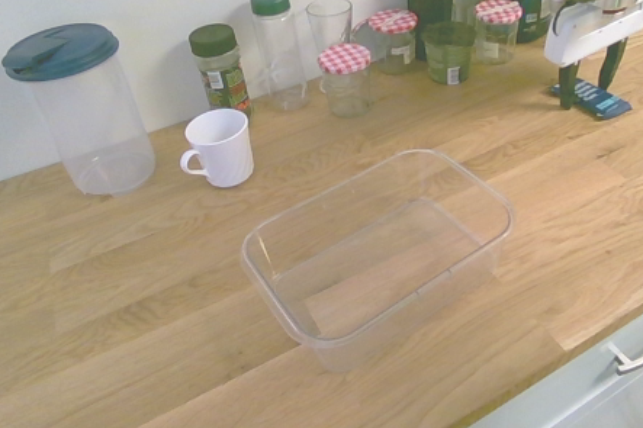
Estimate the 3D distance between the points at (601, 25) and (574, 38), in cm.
5.9
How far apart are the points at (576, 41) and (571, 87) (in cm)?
8.8
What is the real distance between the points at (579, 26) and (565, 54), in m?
0.04
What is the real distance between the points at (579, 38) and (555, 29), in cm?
4.4
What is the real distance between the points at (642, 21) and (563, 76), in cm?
14.5
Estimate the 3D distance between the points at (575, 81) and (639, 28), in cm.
13.0
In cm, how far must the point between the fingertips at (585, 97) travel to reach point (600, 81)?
4.3
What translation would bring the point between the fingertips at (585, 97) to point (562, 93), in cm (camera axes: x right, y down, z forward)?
-4.7, -0.4, -3.2
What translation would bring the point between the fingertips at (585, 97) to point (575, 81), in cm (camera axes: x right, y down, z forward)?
-3.6, -2.0, -6.0
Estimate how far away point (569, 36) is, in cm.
77.5
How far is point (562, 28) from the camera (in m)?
0.77
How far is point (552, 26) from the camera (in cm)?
77.1
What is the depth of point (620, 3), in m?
0.77
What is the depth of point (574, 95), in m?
0.87
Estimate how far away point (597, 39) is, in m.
0.82
